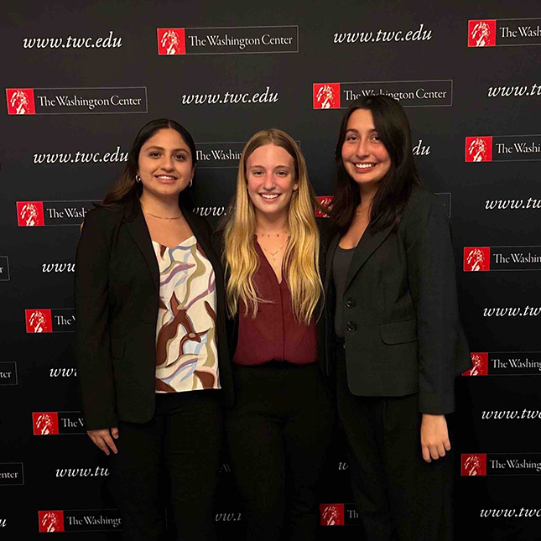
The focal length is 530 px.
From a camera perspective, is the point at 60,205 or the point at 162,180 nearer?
the point at 162,180

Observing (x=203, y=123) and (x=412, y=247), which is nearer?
(x=412, y=247)

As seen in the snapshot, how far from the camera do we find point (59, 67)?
2225 mm

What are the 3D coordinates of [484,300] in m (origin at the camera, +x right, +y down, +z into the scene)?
(0.95, 0.13, 2.35)

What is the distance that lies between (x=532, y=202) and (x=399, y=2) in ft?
3.33

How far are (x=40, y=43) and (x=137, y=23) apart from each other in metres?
0.41

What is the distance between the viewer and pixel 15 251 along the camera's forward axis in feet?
7.59

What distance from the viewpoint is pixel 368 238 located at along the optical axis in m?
1.65

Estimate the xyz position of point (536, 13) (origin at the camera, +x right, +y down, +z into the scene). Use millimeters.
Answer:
(1105, -1070, 2205)

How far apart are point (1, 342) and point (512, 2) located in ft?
8.60

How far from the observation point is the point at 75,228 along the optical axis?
91.5 inches

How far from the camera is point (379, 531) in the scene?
1797 millimetres

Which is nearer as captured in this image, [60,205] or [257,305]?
[257,305]

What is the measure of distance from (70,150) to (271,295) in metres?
1.17

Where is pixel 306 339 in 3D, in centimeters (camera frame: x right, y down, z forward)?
(12, 23, 176)

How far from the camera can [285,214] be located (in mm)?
1868

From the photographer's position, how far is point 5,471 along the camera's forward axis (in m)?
2.42

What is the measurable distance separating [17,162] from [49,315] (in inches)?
26.6

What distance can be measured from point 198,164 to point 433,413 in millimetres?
1390

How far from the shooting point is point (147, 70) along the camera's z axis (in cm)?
223

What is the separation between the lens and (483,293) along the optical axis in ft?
7.72
